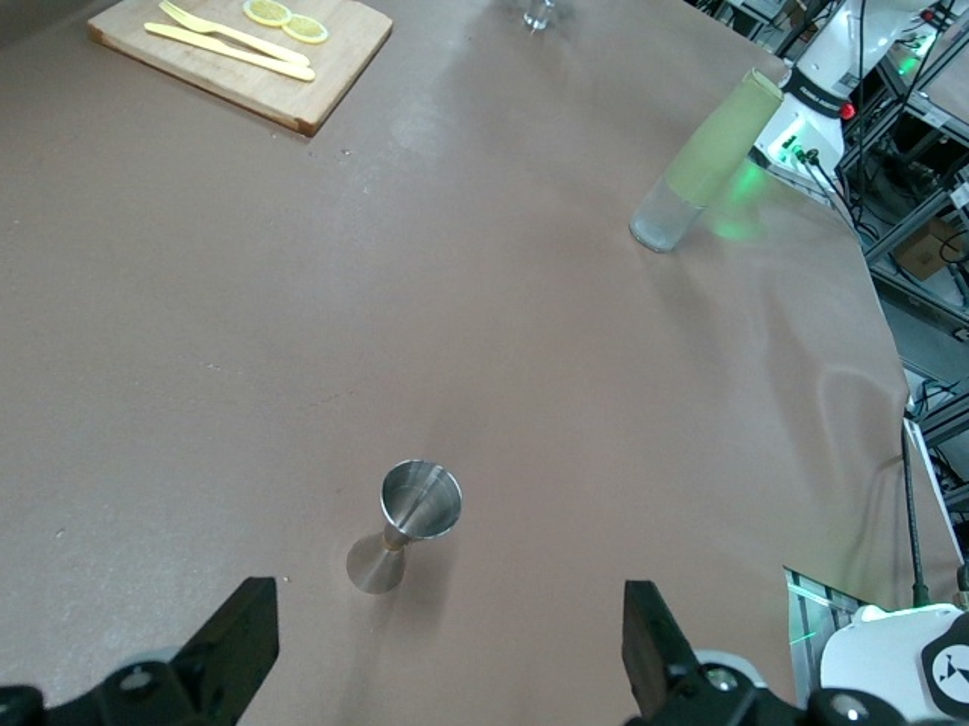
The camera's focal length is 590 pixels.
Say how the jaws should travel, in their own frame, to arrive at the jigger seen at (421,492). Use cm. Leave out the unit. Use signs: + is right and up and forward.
[-3.0, -2.6, 18.0]
